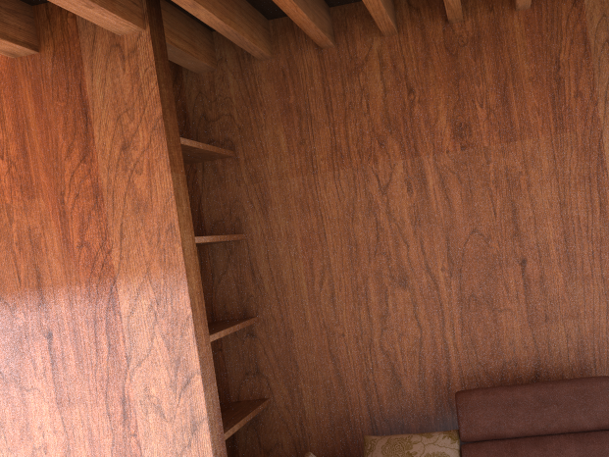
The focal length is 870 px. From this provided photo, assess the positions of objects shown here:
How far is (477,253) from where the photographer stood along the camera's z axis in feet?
12.3

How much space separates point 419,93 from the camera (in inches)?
149

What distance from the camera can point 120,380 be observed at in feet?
10.5

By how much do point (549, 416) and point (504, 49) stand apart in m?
1.53

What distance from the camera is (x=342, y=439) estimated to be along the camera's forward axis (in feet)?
12.7

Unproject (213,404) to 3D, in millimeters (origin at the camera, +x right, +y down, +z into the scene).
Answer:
(-338, 653, 3198)

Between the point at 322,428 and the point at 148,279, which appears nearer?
the point at 148,279

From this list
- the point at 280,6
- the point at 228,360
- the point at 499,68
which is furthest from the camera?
the point at 228,360

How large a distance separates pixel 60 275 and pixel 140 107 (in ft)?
2.27

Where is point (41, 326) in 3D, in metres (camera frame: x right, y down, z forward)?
(-0.99, 0.37, 3.26)

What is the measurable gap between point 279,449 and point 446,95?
1749mm

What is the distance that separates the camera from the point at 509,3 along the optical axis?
3704 mm

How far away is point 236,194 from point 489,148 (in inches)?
44.9

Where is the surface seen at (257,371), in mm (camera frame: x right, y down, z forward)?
(-216, 654, 3957)

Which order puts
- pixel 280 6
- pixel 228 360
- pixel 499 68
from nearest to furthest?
1. pixel 280 6
2. pixel 499 68
3. pixel 228 360

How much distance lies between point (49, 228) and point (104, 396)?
0.66 meters

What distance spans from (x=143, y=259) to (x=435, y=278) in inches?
51.7

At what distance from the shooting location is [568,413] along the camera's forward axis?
3.43m

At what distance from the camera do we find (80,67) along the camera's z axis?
321 centimetres

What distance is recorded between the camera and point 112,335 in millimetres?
3199

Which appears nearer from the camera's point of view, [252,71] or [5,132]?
[5,132]

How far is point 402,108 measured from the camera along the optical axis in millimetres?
3804

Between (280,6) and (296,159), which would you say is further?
(296,159)
